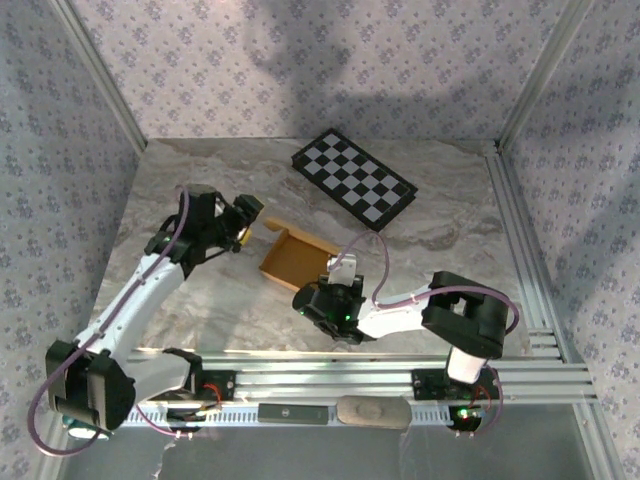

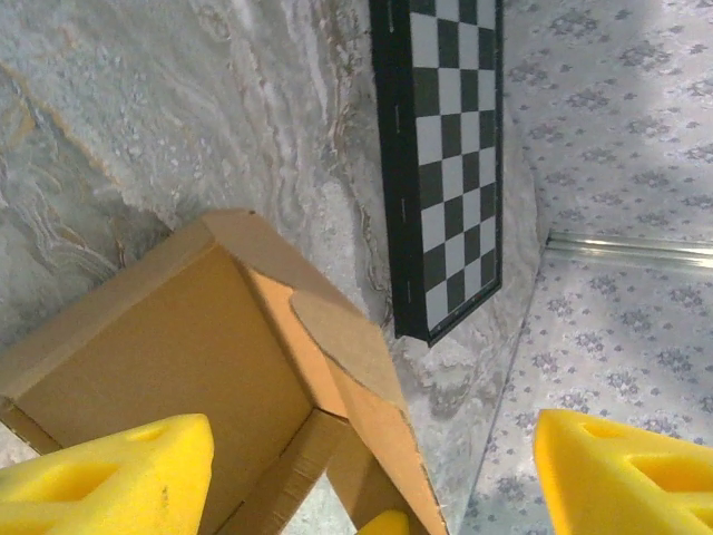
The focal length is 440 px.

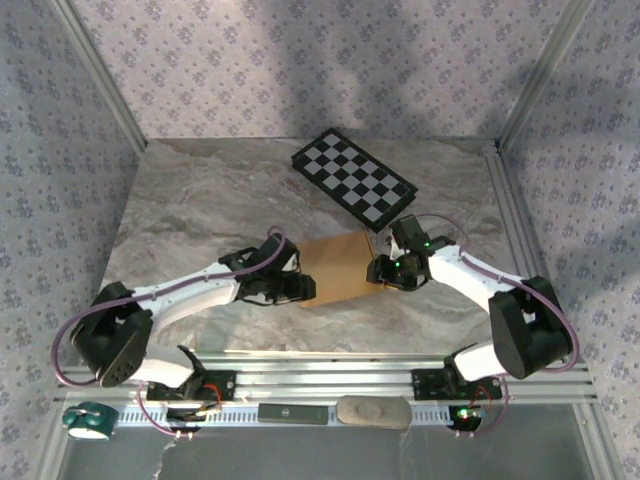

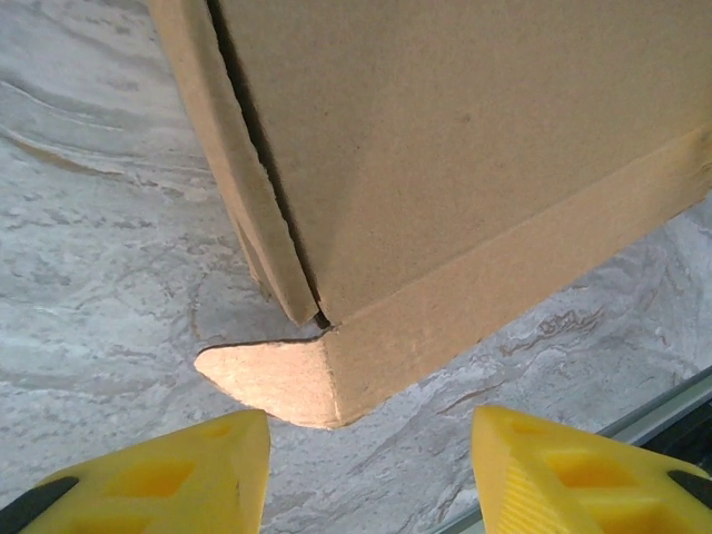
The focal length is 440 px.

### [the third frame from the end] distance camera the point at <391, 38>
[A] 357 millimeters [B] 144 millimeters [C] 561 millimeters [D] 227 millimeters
A

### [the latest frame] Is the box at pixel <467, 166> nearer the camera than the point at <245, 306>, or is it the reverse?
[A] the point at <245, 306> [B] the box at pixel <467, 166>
B

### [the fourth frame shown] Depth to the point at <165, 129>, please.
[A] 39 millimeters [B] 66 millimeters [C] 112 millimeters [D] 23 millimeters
C

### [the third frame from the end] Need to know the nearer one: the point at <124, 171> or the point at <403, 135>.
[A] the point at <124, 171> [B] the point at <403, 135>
A

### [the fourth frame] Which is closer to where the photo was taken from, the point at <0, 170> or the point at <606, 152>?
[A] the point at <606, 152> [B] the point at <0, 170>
B

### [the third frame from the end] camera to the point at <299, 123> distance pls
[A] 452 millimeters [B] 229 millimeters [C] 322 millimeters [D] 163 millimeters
C

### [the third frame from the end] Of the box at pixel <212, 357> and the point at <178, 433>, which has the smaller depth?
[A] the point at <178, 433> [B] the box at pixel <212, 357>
A

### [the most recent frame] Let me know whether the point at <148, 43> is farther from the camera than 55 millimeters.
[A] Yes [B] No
A

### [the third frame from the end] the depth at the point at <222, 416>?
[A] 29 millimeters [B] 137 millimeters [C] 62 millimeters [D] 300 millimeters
D

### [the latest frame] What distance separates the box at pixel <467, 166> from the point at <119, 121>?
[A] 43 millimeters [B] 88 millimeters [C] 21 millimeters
B

